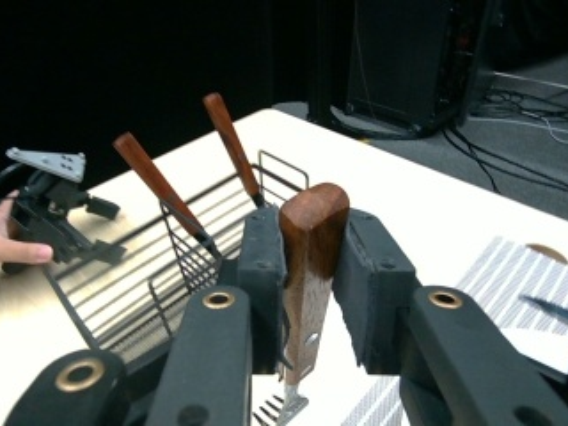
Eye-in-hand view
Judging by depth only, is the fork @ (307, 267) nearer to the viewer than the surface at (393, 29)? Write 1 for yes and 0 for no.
1
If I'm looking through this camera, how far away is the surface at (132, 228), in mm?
527
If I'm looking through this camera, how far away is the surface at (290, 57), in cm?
175.9
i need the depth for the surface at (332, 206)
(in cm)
9.4
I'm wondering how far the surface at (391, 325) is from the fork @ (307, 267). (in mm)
25
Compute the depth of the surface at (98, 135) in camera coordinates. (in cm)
125.0
